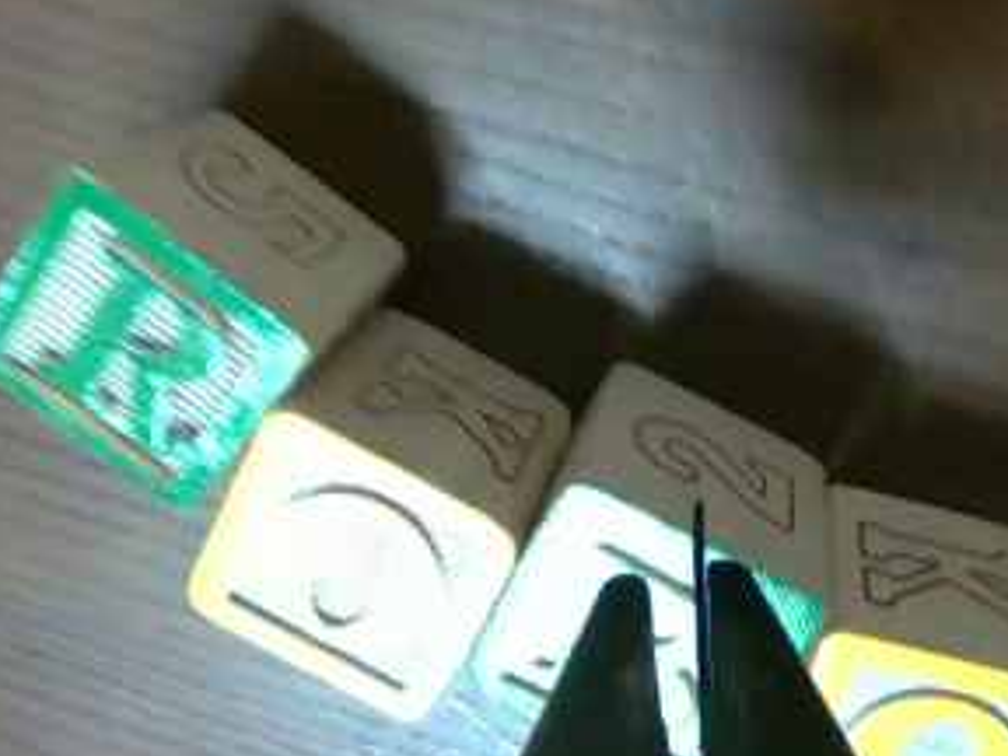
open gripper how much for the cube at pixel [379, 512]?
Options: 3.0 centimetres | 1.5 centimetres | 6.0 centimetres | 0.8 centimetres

3.0 centimetres

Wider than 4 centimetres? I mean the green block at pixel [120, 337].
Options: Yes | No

No

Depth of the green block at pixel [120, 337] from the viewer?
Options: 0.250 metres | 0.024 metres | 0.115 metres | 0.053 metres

0.115 metres

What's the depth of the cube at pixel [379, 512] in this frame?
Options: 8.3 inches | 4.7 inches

4.7 inches

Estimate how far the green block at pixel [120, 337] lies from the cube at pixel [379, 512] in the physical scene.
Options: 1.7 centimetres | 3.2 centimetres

3.2 centimetres

